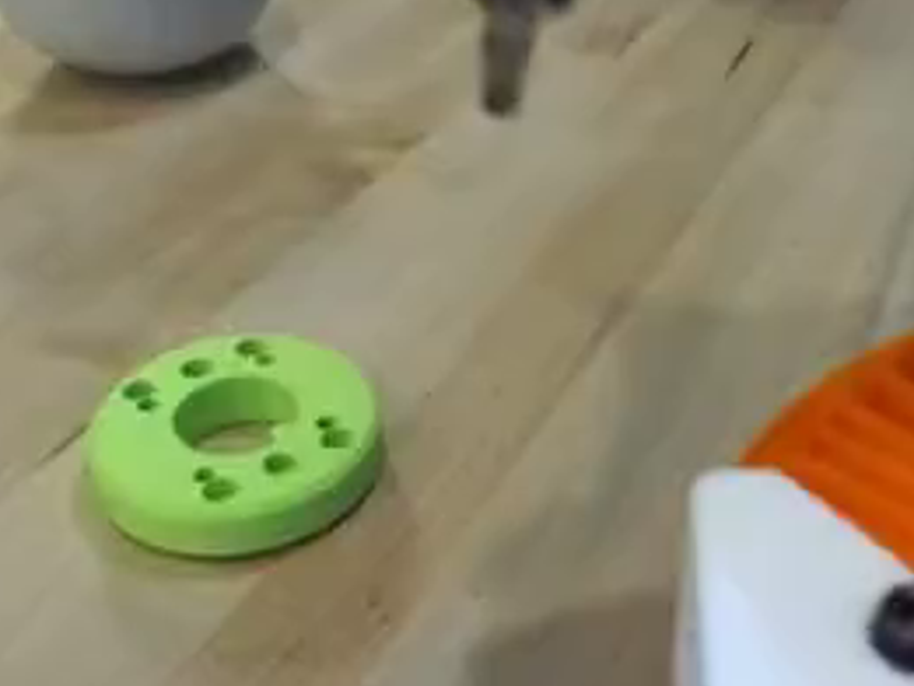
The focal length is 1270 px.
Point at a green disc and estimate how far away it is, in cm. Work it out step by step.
Location: (232, 432)
Endpoints: (89, 446), (379, 446)
Span in the image = 379 - 89 = 290 px
True span: about 8.6 cm
Depth = focal length * true span / span in the image = 1270 * 8.6 / 290 = 37.7 cm
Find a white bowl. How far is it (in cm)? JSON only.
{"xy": [124, 15], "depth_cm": 57.6}
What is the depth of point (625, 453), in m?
0.426
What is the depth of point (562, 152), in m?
0.590
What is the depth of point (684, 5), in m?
0.745
